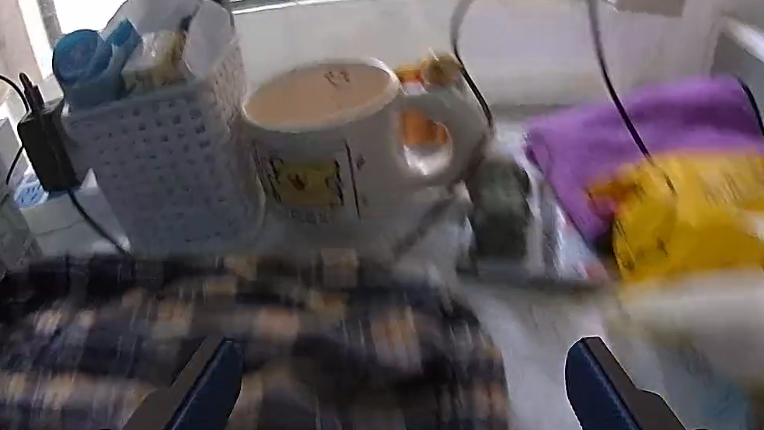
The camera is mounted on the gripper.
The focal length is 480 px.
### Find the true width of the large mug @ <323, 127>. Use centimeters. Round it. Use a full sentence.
For the large mug @ <323, 127>, the width is 13 cm.

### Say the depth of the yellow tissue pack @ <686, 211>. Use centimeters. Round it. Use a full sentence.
Seen from the camera, the yellow tissue pack @ <686, 211> lies at a depth of 19 cm.

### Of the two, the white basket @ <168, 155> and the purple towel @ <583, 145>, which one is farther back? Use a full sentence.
Looking at the white basket @ <168, 155> and the purple towel @ <583, 145>, the one further back is the purple towel.

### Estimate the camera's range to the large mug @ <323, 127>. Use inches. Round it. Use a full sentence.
The z-distance from the camera to the large mug @ <323, 127> is 9 in.

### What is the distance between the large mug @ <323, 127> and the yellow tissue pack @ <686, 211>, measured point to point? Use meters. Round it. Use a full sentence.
The distance from the large mug @ <323, 127> to the yellow tissue pack @ <686, 211> is 0.18 m.

